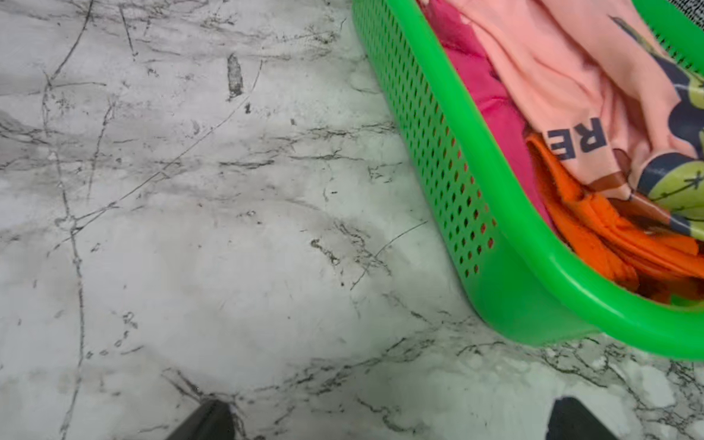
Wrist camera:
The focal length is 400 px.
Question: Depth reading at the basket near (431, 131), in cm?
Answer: 21.4 cm

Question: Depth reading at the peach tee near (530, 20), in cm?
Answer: 19.8 cm

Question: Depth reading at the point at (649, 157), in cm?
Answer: 15.2 cm

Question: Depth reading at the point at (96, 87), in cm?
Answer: 24.8 cm

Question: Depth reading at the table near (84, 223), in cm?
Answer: 20.1 cm

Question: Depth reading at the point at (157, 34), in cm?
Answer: 28.6 cm

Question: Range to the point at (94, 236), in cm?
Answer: 19.8 cm

